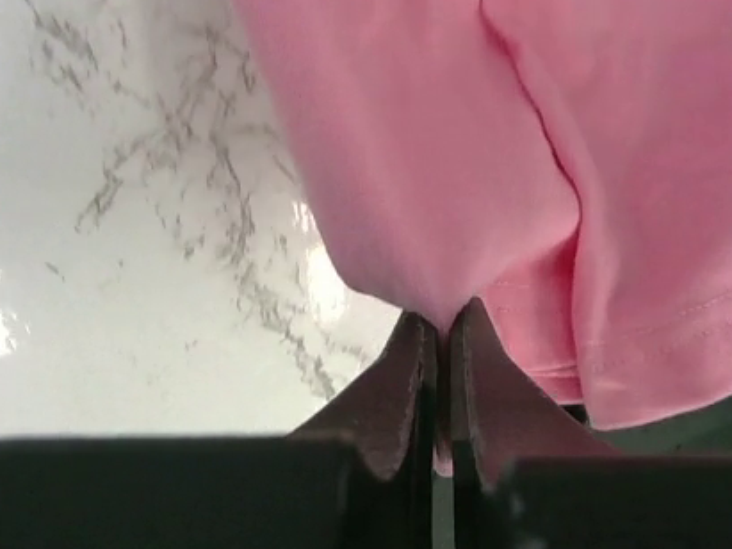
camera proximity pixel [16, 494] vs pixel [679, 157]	Pixel [16, 494]
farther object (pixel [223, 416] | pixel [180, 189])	Pixel [223, 416]
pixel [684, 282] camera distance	6.6 inches
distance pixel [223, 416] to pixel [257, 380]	0.6 inches
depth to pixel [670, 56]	7.9 inches
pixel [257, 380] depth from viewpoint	9.5 inches
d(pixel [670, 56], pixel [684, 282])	3.1 inches
